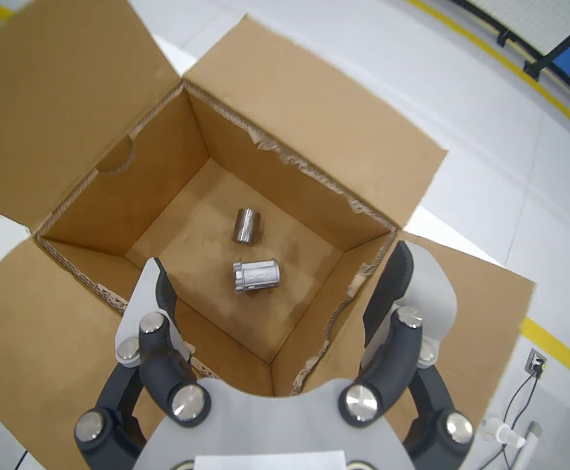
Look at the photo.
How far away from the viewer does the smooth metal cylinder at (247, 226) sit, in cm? 35.8 cm
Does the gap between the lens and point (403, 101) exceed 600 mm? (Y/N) Y
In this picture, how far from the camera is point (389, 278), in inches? 3.6 in
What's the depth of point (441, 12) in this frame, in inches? 58.7 in
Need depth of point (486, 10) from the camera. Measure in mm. 1352 mm
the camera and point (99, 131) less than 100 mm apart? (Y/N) N
